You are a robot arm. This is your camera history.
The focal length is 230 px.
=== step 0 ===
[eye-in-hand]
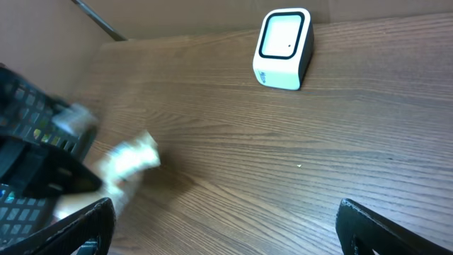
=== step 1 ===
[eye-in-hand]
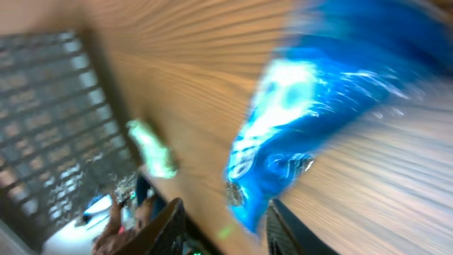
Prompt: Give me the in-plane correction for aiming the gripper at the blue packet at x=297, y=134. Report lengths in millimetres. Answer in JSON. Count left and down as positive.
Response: {"left_mm": -41, "down_mm": -14}

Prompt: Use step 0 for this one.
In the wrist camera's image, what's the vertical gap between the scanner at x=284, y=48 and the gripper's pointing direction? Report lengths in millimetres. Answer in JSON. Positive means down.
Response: {"down_mm": -28}

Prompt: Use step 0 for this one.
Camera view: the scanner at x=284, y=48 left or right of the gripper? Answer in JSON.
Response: {"value": "right"}

